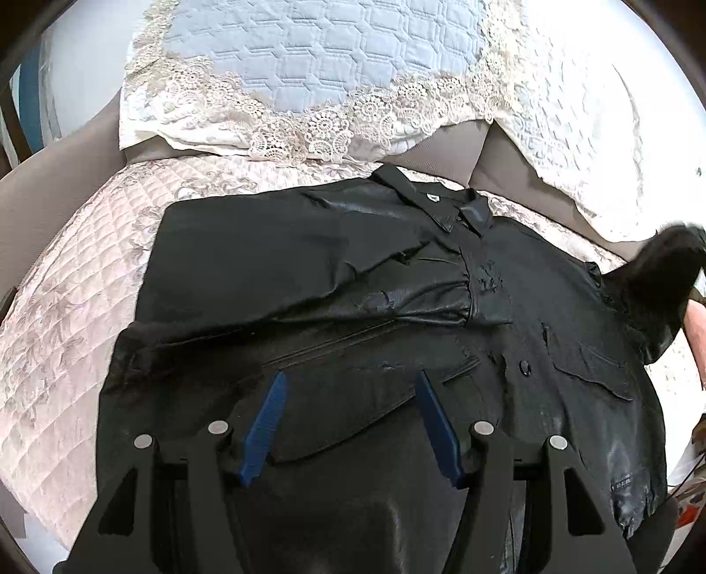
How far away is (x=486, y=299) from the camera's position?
0.717 ft

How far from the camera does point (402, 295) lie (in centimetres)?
19.2

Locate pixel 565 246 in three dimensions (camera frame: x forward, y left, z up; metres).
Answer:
(0.391, -0.418, 0.109)

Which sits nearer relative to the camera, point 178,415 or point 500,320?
point 178,415

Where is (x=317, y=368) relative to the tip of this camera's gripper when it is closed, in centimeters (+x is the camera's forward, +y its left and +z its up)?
(3.0, 1.8, -0.5)

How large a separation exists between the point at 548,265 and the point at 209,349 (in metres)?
0.40

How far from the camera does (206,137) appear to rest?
364 mm

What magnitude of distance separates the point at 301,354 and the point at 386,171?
279 mm

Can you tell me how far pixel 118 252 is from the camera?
18.6 centimetres

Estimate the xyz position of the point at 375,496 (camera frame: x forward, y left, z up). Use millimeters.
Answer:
(116, -14, -102)

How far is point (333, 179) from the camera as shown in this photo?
0.34 metres

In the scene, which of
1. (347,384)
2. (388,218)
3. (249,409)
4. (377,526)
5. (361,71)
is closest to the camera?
(249,409)

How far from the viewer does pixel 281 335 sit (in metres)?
0.17

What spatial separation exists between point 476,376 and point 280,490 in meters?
0.15

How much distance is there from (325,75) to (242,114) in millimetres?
152

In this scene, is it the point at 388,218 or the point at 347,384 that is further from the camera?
the point at 388,218

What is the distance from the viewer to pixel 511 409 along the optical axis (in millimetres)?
160

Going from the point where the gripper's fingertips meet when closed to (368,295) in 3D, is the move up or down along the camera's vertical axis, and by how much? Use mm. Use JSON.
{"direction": "up", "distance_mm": 40}

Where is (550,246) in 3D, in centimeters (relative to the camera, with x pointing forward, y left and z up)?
(32.8, -31.1, 8.7)

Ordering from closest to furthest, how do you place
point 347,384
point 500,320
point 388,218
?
point 347,384 < point 500,320 < point 388,218

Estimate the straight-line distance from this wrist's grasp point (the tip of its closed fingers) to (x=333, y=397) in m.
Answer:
0.03

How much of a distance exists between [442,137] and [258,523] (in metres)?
0.57

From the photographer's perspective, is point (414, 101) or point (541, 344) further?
point (414, 101)

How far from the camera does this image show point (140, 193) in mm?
254

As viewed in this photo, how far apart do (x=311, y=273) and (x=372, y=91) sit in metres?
0.37

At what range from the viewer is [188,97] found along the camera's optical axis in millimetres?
319

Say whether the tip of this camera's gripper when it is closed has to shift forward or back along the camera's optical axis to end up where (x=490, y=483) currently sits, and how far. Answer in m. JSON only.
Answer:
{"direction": "back", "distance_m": 0.082}
